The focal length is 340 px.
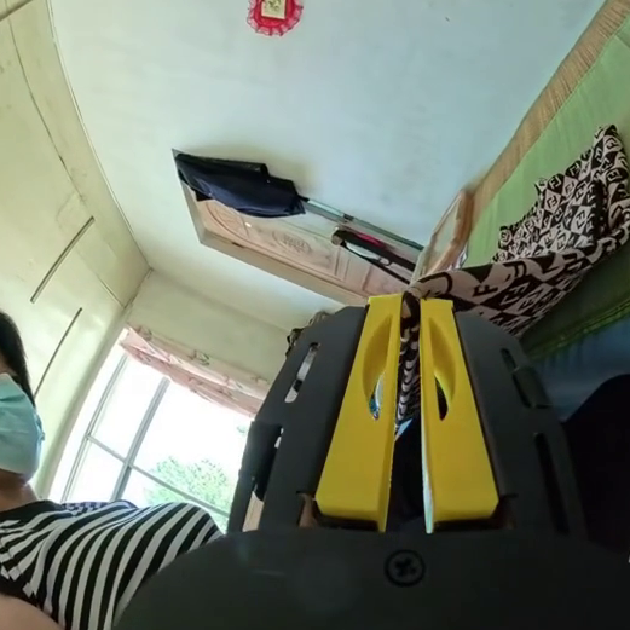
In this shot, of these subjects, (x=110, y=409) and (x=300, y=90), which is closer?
(x=300, y=90)

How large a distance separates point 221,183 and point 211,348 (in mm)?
2165

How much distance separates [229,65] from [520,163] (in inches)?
55.82

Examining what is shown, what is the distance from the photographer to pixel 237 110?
163.2 cm

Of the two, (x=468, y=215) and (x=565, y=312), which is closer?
(x=565, y=312)

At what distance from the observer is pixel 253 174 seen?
189.4cm

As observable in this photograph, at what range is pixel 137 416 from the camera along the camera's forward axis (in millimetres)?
3665

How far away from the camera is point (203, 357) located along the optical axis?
3.666 meters

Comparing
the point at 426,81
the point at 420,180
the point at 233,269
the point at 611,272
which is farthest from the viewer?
the point at 233,269

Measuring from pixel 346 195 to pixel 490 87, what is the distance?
0.980m

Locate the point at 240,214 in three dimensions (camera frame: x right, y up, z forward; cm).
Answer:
(-57.2, 72.5, 245.6)

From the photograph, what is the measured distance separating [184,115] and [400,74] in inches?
52.12

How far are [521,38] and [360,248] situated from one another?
4.551 feet

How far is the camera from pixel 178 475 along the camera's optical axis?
11.309 feet

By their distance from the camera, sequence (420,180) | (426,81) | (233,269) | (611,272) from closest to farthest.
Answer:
1. (611,272)
2. (426,81)
3. (420,180)
4. (233,269)

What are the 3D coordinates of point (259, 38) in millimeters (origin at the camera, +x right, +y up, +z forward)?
(-325, 1198, 1227)

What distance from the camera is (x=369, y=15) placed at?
3.187 ft

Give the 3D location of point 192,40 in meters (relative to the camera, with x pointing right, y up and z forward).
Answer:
(-0.698, 1.315, 1.344)

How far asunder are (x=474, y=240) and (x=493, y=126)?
0.500 metres

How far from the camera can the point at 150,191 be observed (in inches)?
104.19

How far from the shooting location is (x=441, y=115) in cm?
119.3

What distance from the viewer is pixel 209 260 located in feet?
10.499

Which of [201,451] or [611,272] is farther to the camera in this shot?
[201,451]
